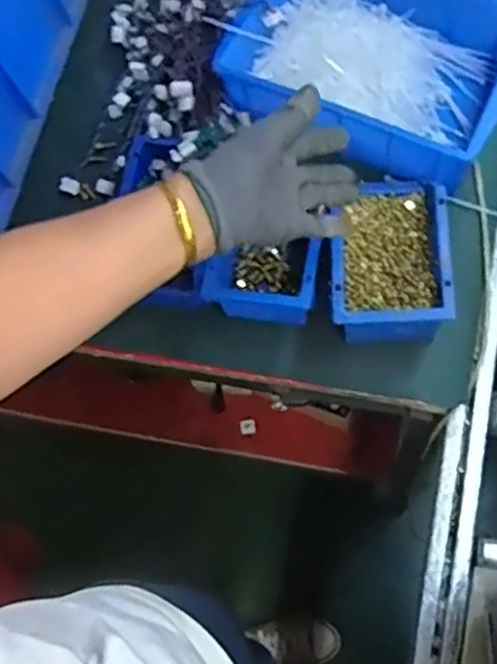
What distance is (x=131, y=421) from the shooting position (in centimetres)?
116.1

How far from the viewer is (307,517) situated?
1.34 meters

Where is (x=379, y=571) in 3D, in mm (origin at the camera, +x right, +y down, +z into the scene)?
(258, 473, 1289)

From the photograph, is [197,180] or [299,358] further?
[299,358]

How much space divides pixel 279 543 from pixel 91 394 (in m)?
0.48

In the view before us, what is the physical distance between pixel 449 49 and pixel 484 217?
0.22 meters

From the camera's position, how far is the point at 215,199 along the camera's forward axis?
0.51 metres

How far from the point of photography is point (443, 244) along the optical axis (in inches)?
25.97

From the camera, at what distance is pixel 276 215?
549mm

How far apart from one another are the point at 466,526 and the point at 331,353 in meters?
0.22

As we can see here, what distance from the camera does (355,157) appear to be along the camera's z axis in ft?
2.45

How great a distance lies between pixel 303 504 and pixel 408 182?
2.593ft

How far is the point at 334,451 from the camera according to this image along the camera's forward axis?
108.9cm

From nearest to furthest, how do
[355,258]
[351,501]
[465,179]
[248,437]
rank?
[355,258] → [465,179] → [248,437] → [351,501]

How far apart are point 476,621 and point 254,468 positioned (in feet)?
2.58

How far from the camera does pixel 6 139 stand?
802 millimetres

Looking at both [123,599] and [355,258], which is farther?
[355,258]

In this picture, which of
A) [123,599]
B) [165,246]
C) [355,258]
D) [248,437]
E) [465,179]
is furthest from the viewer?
[248,437]

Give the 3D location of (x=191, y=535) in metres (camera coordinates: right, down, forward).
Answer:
(-0.112, 0.411, 1.367)

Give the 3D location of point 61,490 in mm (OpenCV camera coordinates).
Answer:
(-355, 311, 1356)

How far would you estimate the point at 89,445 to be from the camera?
1.35 meters

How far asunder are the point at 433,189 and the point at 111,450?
0.89 metres
